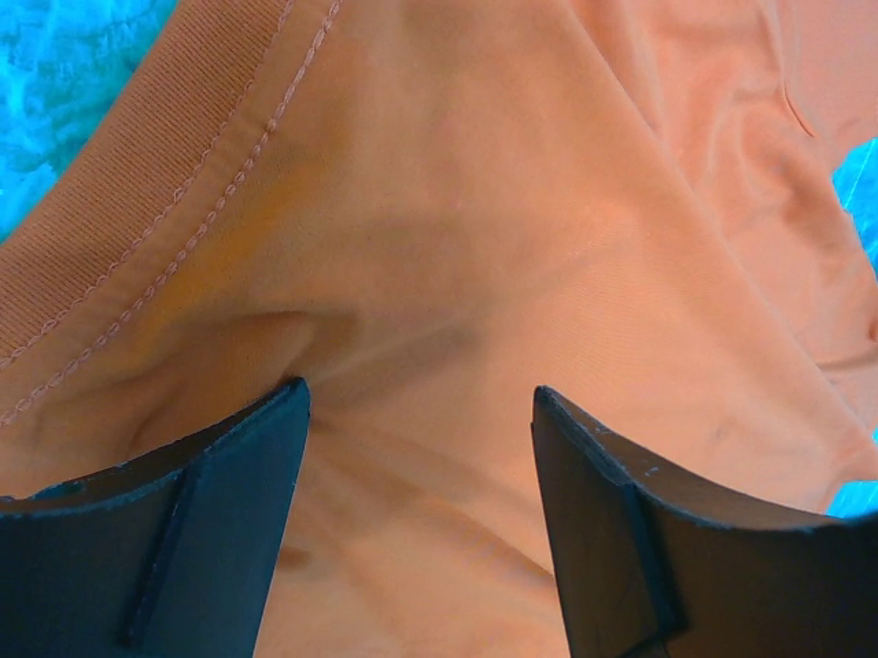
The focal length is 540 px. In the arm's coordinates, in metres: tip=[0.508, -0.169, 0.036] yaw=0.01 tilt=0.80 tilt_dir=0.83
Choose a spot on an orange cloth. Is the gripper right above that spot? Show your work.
Orange cloth: at (434, 209)
Going straight down, the gripper lands at: (381, 372)
Error right in the image ≈ 0.016 m
Error up in the image ≈ 0.049 m
Image right, in the arm's axes = (cos(yaw), sin(yaw)) = (cos(0.01), sin(0.01)) = (1.000, 0.010)
Image up, in the arm's axes = (-sin(yaw), cos(yaw)) = (-0.010, 1.000)
Move = error right × image right + error up × image up = 0.016 × (1.000, 0.010) + 0.049 × (-0.010, 1.000) = (0.016, 0.049) m
Goal = tip + move = (0.508, -0.169) + (0.016, 0.049) = (0.524, -0.120) m
Length of the move = √(0.016² + 0.049²) = 0.052 m
Lined up (within 0.02 m)? 0.052 ≥ 0.02, so no
